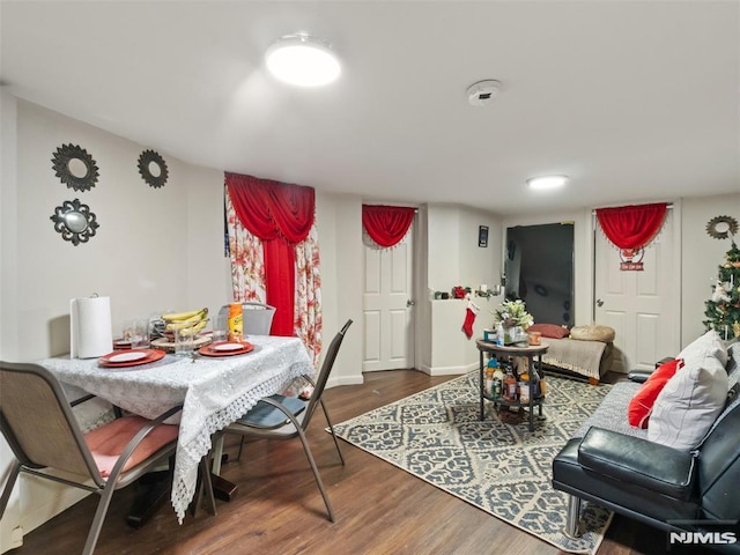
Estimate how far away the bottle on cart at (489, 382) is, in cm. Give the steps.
Edges: (490, 364), (487, 395)
Actual span ≈ 26.8 cm
Apparent span = √((490 − 487)² + (395 − 364)²) = 31 px
Focal length ≈ 350 px
Depth = focal length × actual span ÷ apparent span = 350 × 26.8 ÷ 31 = 302.6 cm
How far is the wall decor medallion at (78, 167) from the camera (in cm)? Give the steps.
Edges: (76, 144), (76, 191)
Actual span ≈ 27.3 cm
Apparent span = 191 − 144 = 47 px
Depth = focal length × actual span ÷ apparent span = 350 × 27.3 ÷ 47 = 203.3 cm
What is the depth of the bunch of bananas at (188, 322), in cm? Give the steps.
Edges: (162, 319), (208, 312)
Actual span ≈ 29.9 cm
Apparent span = √((208 − 162)² + (319 − 312)²) = 47 px
Depth = focal length × actual span ÷ apparent span = 350 × 29.9 ÷ 47 = 222.7 cm
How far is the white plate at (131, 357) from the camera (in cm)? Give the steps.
Edges: (105, 360), (152, 354)
Actual span ≈ 24.0 cm
Apparent span = √((152 − 105)² + (360 − 354)²) = 47 px
Depth = focal length × actual span ÷ apparent span = 350 × 24.0 ÷ 47 = 178.7 cm
